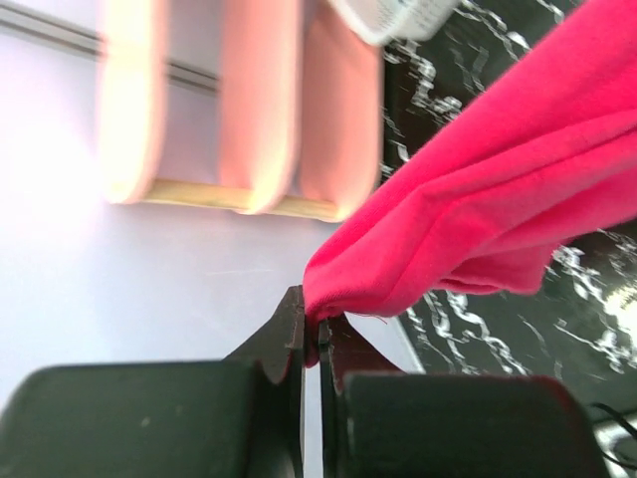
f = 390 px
For this image, is the point at (367, 178) less than 470 mm away from the camera?
A) No
B) Yes
Answer: A
Depth of the point at (34, 78) from the viewer?
A) 504 mm
B) 351 mm
Answer: A
Which of the two, the point at (130, 215) or the point at (221, 436), is further from the camera?
A) the point at (130, 215)
B) the point at (221, 436)
Answer: A
Find how much deeper the point at (11, 188) is than the point at (530, 109) in this image.
A) 314 mm
B) 660 mm
Answer: A
